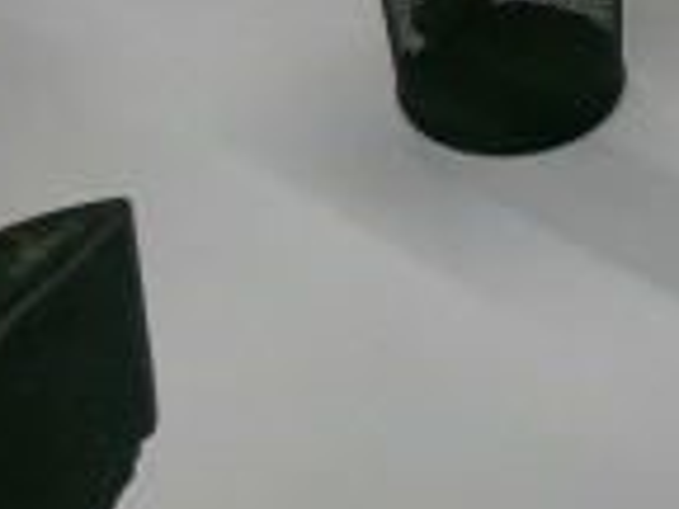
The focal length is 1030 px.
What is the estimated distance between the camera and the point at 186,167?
14.40 inches

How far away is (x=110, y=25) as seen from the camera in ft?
1.422

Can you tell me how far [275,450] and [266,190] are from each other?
3.93 inches

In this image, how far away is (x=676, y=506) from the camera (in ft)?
0.808

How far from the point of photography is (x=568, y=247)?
308mm

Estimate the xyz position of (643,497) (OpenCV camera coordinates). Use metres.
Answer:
(0.076, 0.061, 0.250)

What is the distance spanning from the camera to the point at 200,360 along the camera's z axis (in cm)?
30.9

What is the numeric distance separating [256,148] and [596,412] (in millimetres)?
158

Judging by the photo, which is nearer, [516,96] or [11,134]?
[516,96]

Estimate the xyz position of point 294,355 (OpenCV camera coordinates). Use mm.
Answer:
(-11, 28, 303)

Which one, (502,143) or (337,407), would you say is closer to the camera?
(337,407)

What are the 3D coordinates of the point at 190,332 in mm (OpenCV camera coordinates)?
(-41, 22, 316)

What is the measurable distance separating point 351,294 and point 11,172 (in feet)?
0.455

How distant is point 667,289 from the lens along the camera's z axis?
29.0cm

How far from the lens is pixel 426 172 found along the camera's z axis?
0.343 metres

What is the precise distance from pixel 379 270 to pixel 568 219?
6.1 cm

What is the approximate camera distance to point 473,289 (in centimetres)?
30.5

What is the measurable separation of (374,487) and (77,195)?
6.23 inches

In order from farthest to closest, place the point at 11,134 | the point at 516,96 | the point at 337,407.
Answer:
1. the point at 11,134
2. the point at 516,96
3. the point at 337,407

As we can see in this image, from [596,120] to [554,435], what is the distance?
0.402ft

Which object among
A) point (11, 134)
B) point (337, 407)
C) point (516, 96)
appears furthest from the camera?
point (11, 134)

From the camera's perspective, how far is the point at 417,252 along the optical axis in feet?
1.049

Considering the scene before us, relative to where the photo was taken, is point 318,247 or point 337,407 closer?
point 337,407
